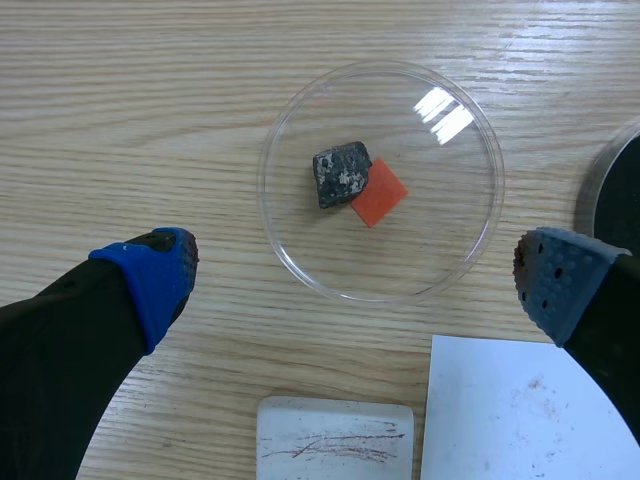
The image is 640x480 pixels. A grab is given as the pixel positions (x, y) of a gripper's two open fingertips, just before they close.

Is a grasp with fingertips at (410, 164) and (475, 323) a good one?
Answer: No

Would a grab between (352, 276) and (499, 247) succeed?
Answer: No

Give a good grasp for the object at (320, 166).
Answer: [[321, 129], [364, 225]]

